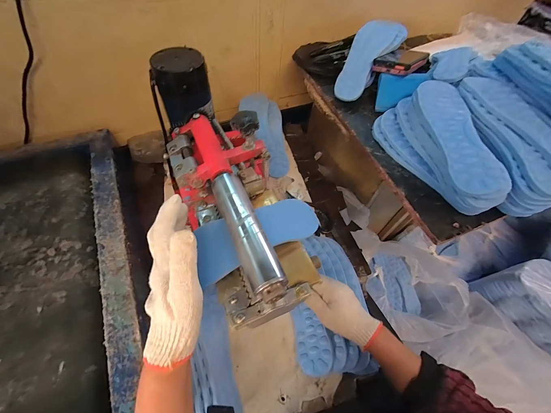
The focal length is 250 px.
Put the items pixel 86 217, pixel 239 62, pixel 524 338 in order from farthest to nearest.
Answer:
1. pixel 524 338
2. pixel 239 62
3. pixel 86 217

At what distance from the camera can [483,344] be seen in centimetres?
72.8

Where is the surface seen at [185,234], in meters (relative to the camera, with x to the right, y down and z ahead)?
(-0.083, 0.026, 0.227)

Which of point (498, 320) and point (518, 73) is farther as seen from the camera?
point (498, 320)

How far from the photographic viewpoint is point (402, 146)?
0.46m

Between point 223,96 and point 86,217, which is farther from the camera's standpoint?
point 223,96

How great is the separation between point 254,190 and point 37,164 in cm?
49.4

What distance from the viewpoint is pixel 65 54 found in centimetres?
45.2

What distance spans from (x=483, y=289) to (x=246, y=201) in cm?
97.5

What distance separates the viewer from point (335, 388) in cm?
41.4

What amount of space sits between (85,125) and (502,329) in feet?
4.08

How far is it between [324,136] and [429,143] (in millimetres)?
403

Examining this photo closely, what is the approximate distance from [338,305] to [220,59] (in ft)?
1.91

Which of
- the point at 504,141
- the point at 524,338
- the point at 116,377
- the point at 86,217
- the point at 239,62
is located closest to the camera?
the point at 116,377

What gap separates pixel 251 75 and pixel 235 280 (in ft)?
1.78

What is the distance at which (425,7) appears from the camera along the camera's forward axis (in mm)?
713

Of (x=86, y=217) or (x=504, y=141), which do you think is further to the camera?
(x=86, y=217)

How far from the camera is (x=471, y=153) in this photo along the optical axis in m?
0.36

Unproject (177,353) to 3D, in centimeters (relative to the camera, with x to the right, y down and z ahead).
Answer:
(-9.2, 13.9, 23.4)

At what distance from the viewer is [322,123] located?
77.9cm

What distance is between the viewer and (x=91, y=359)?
1.105 ft

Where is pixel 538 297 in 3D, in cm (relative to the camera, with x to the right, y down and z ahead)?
(78.0, 27.0, 73.5)

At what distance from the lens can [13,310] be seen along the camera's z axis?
1.182 feet
